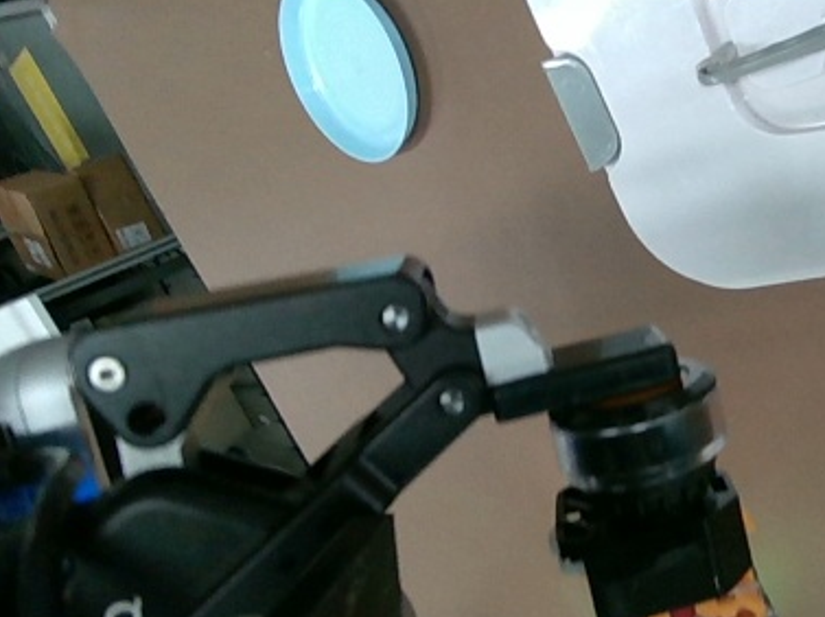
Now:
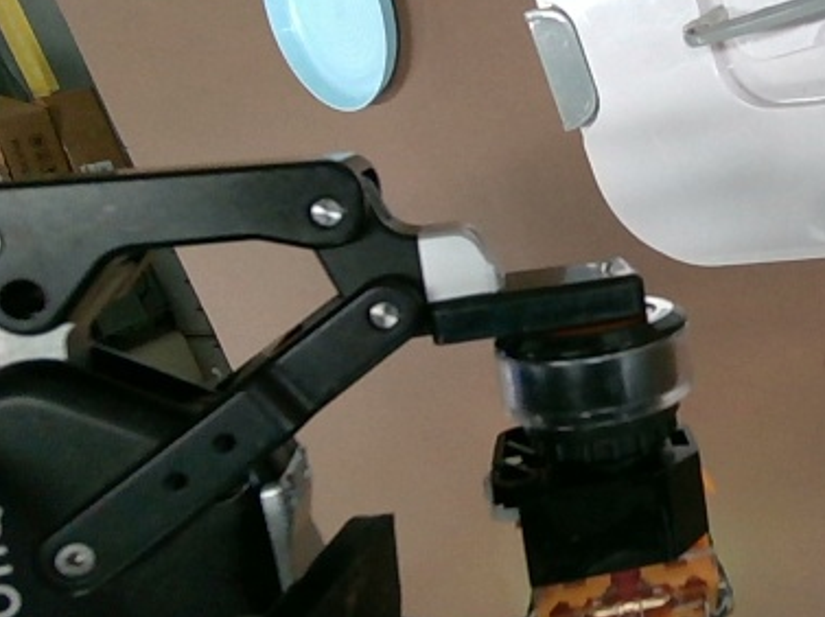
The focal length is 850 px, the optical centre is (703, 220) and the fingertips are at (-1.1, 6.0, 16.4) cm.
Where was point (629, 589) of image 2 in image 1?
out of view
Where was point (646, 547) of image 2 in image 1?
[698, 586]
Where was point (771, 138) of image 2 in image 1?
[788, 163]
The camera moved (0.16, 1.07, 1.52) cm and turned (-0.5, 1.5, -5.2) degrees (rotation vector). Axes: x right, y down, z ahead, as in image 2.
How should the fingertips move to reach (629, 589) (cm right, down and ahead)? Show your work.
Same point in image 1: out of view, so can't triangulate
Estimated depth ≈ 14.5 cm
Right of the camera = (x - centre x) × depth / focal length = (629 - 703) × 14.5 / 850 = -1.3 cm
Down from the camera = (y - centre y) × depth / focal length = (589 - 220) × 14.5 / 850 = 6.3 cm
Offset = (right, down, depth) - fingertips = (-1.3, 6.3, 14.5) - (-1.1, 6.0, 16.4) = (-0.2, 0.3, -1.9) cm
If I closed now, would that point be between the fingertips? yes
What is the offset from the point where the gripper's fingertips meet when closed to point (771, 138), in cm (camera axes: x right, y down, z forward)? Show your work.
Same point in image 1: (788, 163)
Lens distortion: small
With the camera's turn undone = (788, 163) rotated by (0.5, -1.5, 5.2) degrees = (771, 163)
Parallax in y = 163 - 138 = 25 px
Pixels from centre = 163 - 220 = -57 px
Depth = (focal length × move down - pixels from centre × move ahead) / parallax = (850 × 1.07 - (-57) × 1.52) / 25 = (909.5 - (-86.64)) / 25 = 996.14 / 25 = 39.8 cm
Right of the camera = (x - centre x) × depth / focal length = (771 - 703) × 39.8 / 850 = 3.2 cm
Down from the camera = (y - centre y) × depth / focal length = (138 - 220) × 39.8 / 850 = -3.8 cm
Offset = (right, down, depth) - fingertips = (3.2, -3.8, 39.8) - (-1.1, 6.0, 16.4) = (4.3, -9.8, 23.4) cm
If I closed now, would that point be between the fingertips? no
